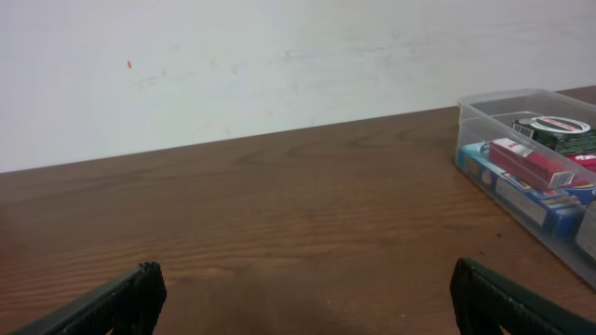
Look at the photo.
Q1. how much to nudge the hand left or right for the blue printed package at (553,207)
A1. 26.1 centimeters right.

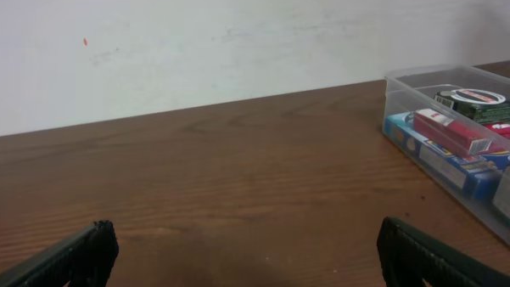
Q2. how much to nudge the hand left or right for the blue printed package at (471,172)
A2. 25.9 centimeters right.

